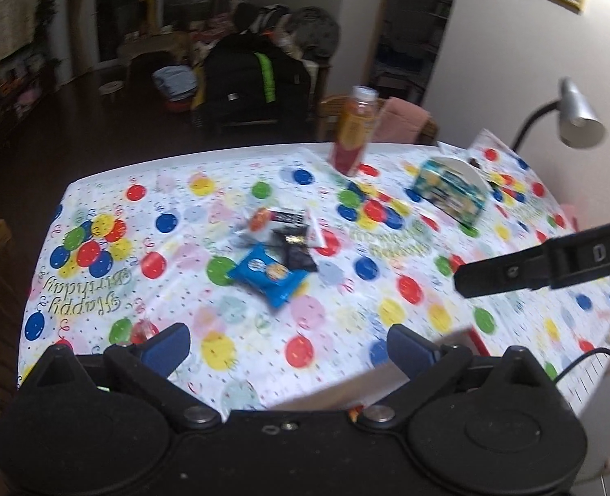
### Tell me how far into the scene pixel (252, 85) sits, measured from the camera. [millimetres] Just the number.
1705

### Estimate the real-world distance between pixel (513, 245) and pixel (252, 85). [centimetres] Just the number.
172

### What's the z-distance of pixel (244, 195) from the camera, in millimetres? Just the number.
528

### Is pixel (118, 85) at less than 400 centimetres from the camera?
Yes

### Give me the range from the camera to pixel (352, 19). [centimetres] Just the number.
170

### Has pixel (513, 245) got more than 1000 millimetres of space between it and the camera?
No

